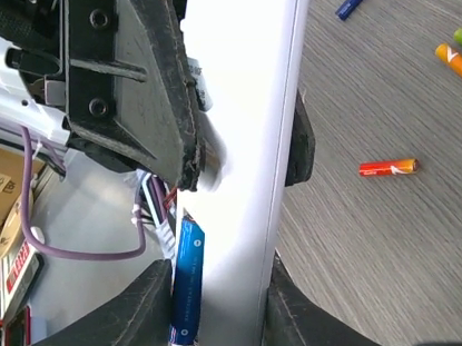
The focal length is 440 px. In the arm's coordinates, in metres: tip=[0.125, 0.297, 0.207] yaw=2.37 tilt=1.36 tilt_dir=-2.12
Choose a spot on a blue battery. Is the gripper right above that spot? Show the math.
Blue battery: pixel (192, 246)
Where the gripper would land: (436, 330)
Offset right in the image ≈ 0.011 m, after correcting for the viewing angle (in raw pixels, the point is left of the landing spot)
Offset up in the image ≈ 0.001 m
Image right, in the arm's axes = (cos(yaw), sin(yaw)) = (cos(2.37), sin(2.37)) = (-0.717, 0.697)
Image up, in the arm's axes = (-sin(yaw), cos(yaw)) = (-0.697, -0.717)
Move = offset right × image right + offset up × image up = 0.011 × (-0.717, 0.697) + 0.001 × (-0.697, -0.717) = (-0.009, 0.007) m
Target = tip + move = (0.125, 0.297) + (-0.009, 0.007) = (0.116, 0.304) m
Distance to move = √((-0.009)² + 0.007²) = 0.011 m
Lined up (within 0.02 m)? 0.011 < 0.02, so yes
